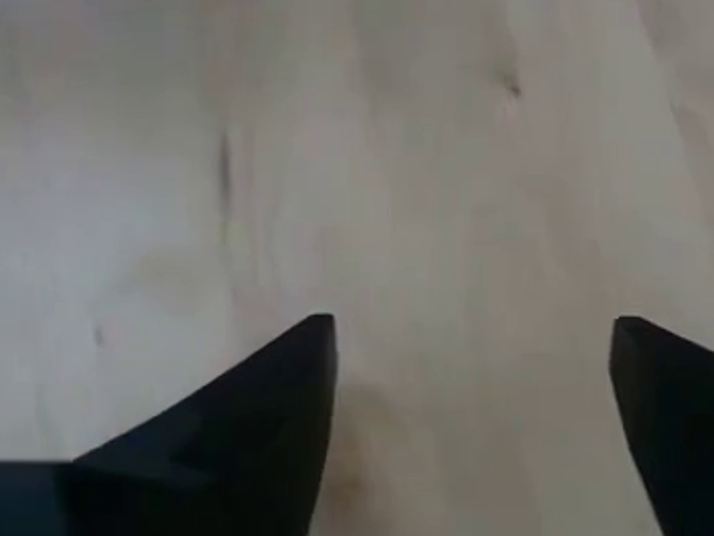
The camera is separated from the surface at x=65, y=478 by 4 cm.
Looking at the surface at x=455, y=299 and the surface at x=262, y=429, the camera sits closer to the surface at x=262, y=429.
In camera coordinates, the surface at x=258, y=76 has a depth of 19 cm.
